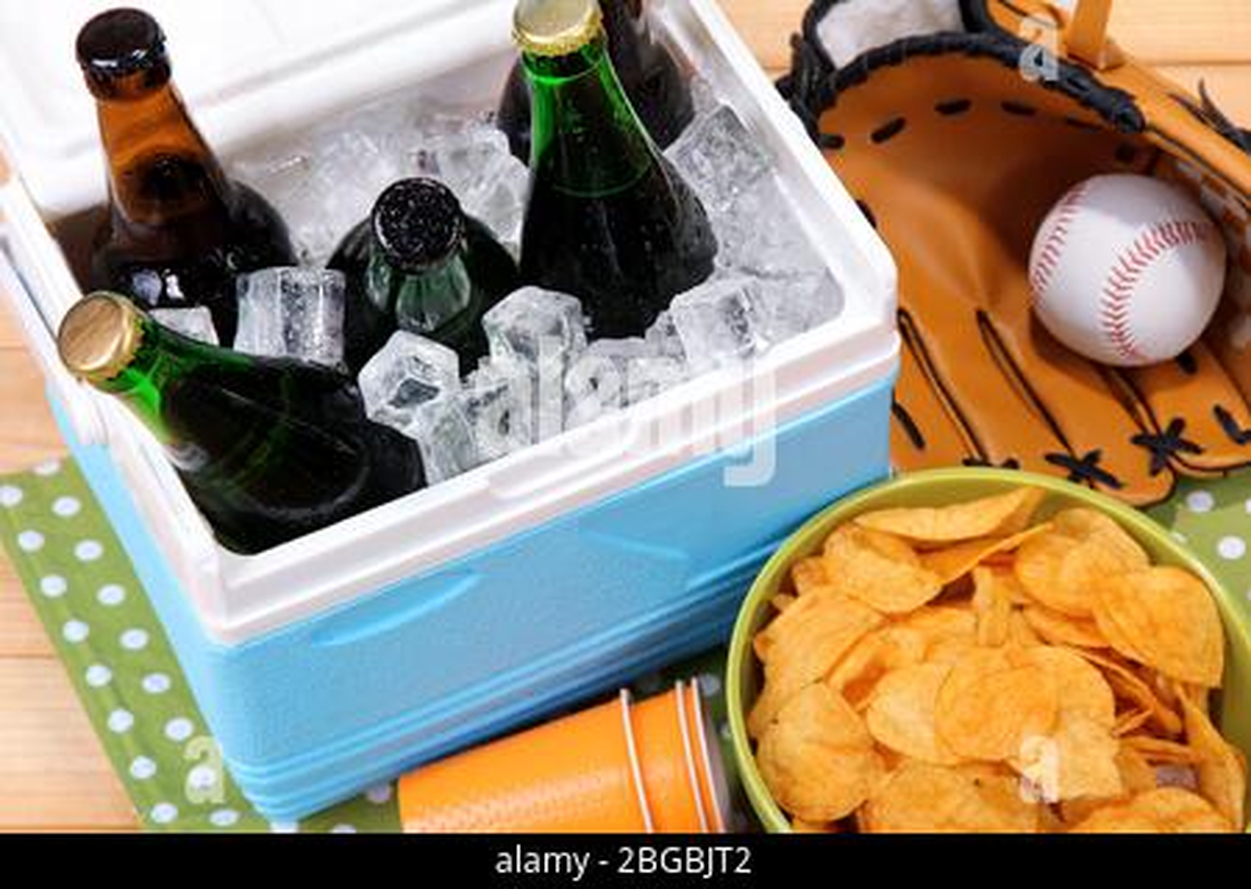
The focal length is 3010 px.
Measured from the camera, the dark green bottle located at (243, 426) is 1.035 m away.
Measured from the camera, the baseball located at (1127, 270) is 1.183 m away.
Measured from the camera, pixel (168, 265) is 1.081 m away.
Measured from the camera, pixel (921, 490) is 1.134 m away.
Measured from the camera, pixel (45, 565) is 1.232 m away.
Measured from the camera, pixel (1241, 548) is 1.208 m away.
